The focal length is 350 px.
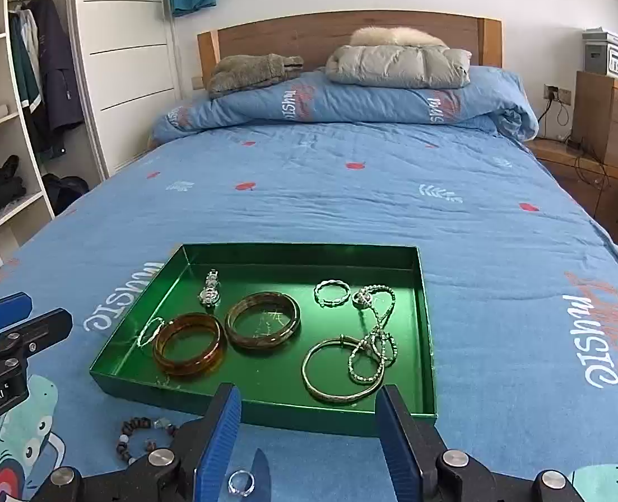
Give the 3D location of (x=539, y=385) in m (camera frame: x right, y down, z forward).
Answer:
(0.207, 0.111, 0.239)

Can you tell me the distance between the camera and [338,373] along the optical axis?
0.919 feet

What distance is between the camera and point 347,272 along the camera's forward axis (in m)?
0.399

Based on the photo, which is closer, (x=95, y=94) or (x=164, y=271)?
(x=164, y=271)

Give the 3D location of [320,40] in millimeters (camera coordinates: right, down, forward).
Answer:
(58, -1076, 1511)

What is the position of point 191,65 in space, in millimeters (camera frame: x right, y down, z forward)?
(-687, -1139, 1783)

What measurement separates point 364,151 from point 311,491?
818mm

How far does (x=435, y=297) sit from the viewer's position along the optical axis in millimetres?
360

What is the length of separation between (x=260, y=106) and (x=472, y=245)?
42.81 inches

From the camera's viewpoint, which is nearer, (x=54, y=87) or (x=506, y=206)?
(x=506, y=206)

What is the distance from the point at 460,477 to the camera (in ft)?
0.202

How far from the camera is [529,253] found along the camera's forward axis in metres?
0.423

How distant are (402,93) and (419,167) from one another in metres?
0.557

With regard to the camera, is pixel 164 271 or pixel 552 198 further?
pixel 552 198

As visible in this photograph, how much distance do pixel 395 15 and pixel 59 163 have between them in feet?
5.894

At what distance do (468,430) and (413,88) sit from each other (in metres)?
1.220

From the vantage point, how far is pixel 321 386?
27.0 centimetres

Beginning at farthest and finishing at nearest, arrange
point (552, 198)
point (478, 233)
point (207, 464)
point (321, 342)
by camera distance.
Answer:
point (552, 198) → point (478, 233) → point (321, 342) → point (207, 464)

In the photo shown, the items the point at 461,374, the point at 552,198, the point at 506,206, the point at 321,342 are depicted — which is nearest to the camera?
the point at 461,374

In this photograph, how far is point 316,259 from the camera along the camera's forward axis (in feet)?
1.354

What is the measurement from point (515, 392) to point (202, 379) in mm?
278

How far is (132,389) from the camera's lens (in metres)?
0.254

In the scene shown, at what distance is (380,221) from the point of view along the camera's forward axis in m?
0.529
